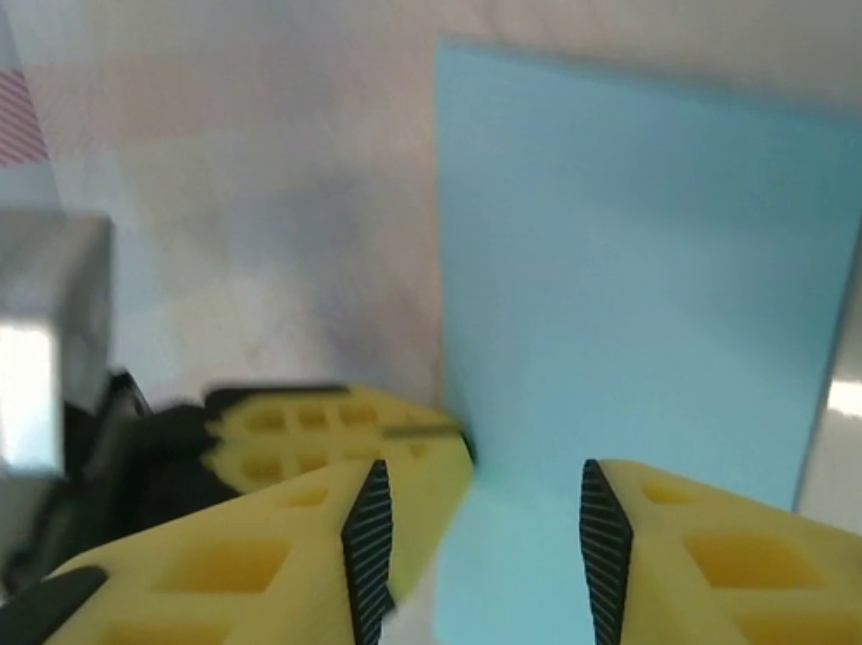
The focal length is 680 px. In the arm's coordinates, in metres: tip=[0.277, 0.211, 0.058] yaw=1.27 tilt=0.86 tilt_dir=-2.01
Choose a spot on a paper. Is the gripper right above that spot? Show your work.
Paper: at (656, 269)
Where the gripper would land: (689, 367)
Gap right in the image: about -0.008 m
Gap up in the image: about 0.016 m
Image right, in the arm's axes = (cos(yaw), sin(yaw)) = (cos(1.27), sin(1.27)) = (0.296, 0.955)
Image up, in the arm's axes = (-sin(yaw), cos(yaw)) = (-0.955, 0.296)
Move = gap right * image right + gap up * image up = -0.008 * (0.296, 0.955) + 0.016 * (-0.955, 0.296) = (-0.018, -0.003) m
Goal = tip + move = (0.277, 0.211) + (-0.018, -0.003) = (0.259, 0.208) m
Length of the move = sqrt((-0.018)^2 + (-0.003)^2) = 0.018 m
Lined up (within 0.02 m)? 0.018 < 0.02, so yes
